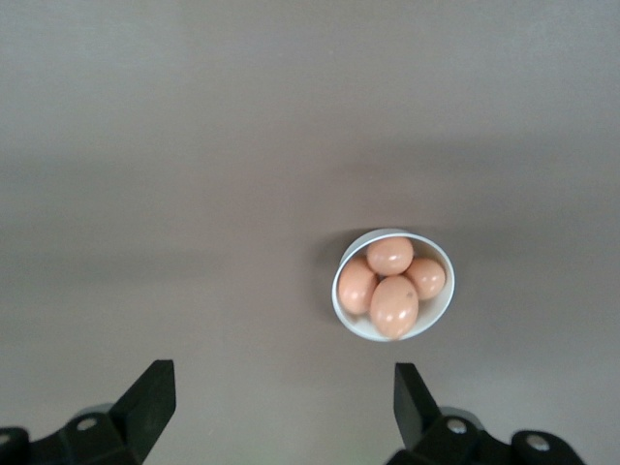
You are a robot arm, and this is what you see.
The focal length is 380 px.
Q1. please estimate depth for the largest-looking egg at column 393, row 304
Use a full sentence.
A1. Measured from the camera, the largest-looking egg at column 393, row 304 is 13.1 inches away.

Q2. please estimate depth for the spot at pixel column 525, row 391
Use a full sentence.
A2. Measured from the camera, the spot at pixel column 525, row 391 is 18.8 inches away.

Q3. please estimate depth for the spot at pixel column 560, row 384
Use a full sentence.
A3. Measured from the camera, the spot at pixel column 560, row 384 is 18.8 inches away.

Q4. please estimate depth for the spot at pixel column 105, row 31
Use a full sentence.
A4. Measured from the camera, the spot at pixel column 105, row 31 is 12.2 inches away.

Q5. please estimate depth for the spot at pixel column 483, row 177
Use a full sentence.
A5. Measured from the camera, the spot at pixel column 483, row 177 is 14.6 inches away.

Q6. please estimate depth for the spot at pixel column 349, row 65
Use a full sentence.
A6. Measured from the camera, the spot at pixel column 349, row 65 is 12.9 inches away.

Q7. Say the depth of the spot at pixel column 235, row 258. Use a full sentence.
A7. The camera depth at the spot at pixel column 235, row 258 is 15.5 inches.

